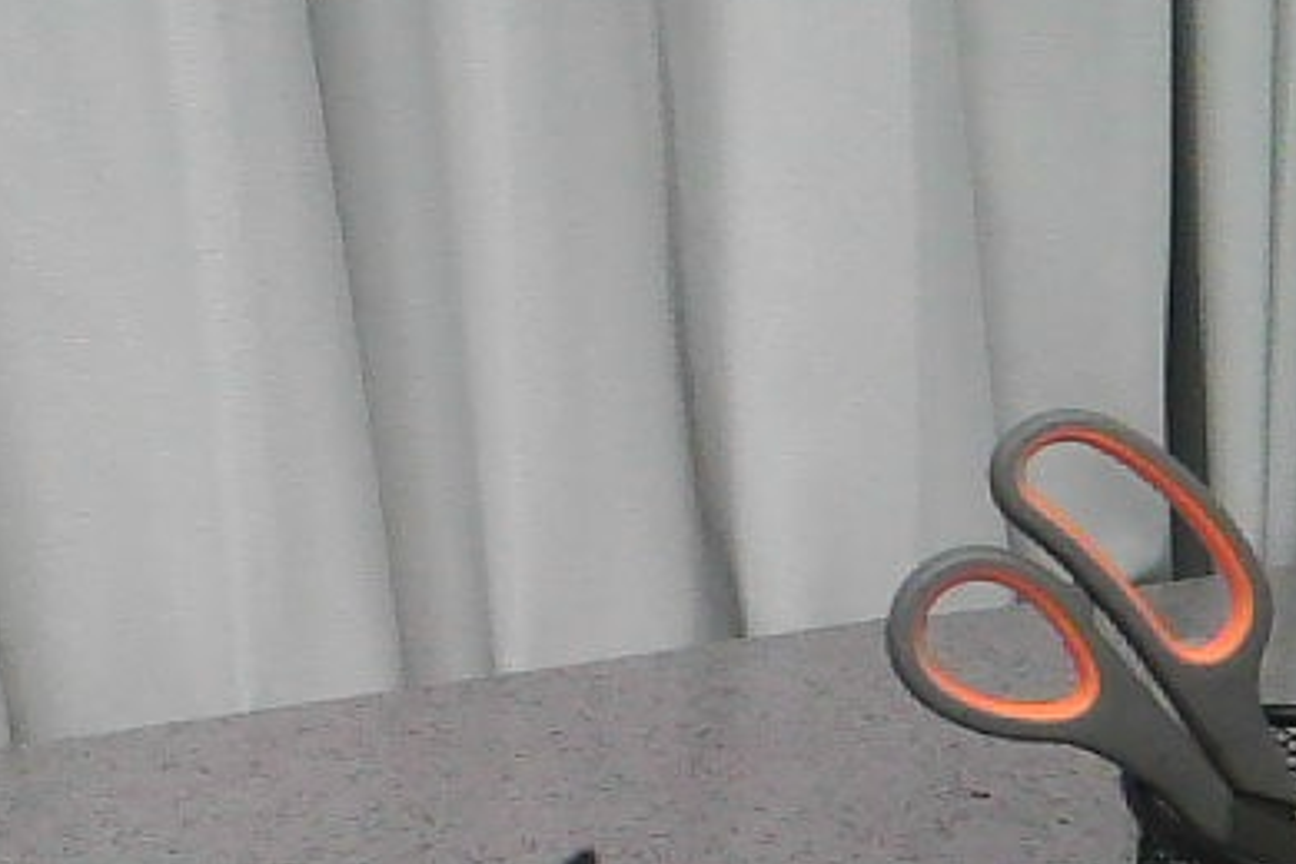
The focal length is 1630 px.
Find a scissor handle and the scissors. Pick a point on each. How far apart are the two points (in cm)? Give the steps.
Scissor handle: pixel (1204, 672), depth ≈ 35.4 cm
Scissors: pixel (1204, 749), depth ≈ 36.3 cm
Offset across the image ≈ 1.8 cm
Depth offset = 36.3 - 35.4 = 0.9 cm
Total distance = √(offset across the image² + depth offset²) = √(1.8² + 0.9²) = 2.0 cm
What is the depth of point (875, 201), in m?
0.665
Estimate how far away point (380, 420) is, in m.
0.667
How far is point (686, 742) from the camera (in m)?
0.625
